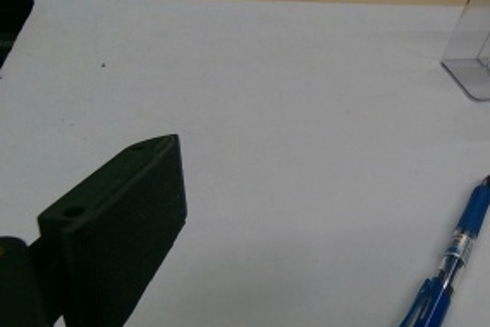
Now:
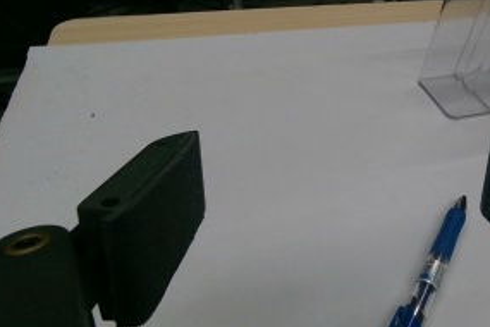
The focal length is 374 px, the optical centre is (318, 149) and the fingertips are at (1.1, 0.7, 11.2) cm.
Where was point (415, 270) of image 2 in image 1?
[440, 245]
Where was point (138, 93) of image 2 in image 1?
[151, 49]
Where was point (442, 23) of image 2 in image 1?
[471, 4]
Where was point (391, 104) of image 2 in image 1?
[413, 82]
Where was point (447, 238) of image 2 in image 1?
[474, 215]
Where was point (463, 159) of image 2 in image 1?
[487, 141]
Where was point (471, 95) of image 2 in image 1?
out of view
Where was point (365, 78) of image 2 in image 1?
[387, 55]
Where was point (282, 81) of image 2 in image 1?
[302, 51]
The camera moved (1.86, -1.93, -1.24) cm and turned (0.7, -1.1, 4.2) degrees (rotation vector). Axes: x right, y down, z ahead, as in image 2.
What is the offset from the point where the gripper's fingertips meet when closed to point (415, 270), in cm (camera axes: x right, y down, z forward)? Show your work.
In image 1: (440, 245)
Lens distortion: small
Corrected for the turn = (440, 245) rotated by (-0.7, 1.1, -4.2) degrees = (455, 241)
Shift in x = 455 - 415 = 40 px
Pixels from centre = 455 - 318 = 137 px
Depth = (focal length * move right - pixels from centre * move ahead) / shift = (374 * 1.86 - 137 * (-1.24)) / 40 = (695.64 - (-169.88)) / 40 = 865.52 / 40 = 21.6 cm
Right of the camera = (x - centre x) * depth / focal length = (415 - 318) * 21.6 / 374 = 5.6 cm
Down from the camera = (y - centre y) * depth / focal length = (270 - 149) * 21.6 / 374 = 7.0 cm
From the fingertips = (right, down, depth) - fingertips = (5.6, 7.0, 21.6) - (1.1, 0.7, 11.2) = (4.5, 6.3, 10.4) cm
Would closing now pinch that exact spot? no
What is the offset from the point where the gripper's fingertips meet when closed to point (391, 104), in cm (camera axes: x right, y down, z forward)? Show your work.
In image 1: (413, 82)
Lens distortion: small
Corrected for the turn = (413, 82) rotated by (-0.7, 1.1, -4.2) degrees = (415, 79)
Shift in y = 79 - 104 = -25 px
Pixels from centre = 79 - 149 = -70 px
Depth = (focal length * move down - pixels from centre * move ahead) / shift = (374 * (-1.93) - (-70) * (-1.24)) / (-25) = (-721.82 - 86.8) / (-25) = -808.62 / (-25) = 32.3 cm
Right of the camera = (x - centre x) * depth / focal length = (391 - 318) * 32.3 / 374 = 6.3 cm
Down from the camera = (y - centre y) * depth / focal length = (104 - 149) * 32.3 / 374 = -3.9 cm
From the fingertips = (right, down, depth) - fingertips = (6.3, -3.9, 32.3) - (1.1, 0.7, 11.2) = (5.2, -4.6, 21.1) cm
Would closing now pinch that exact spot? no
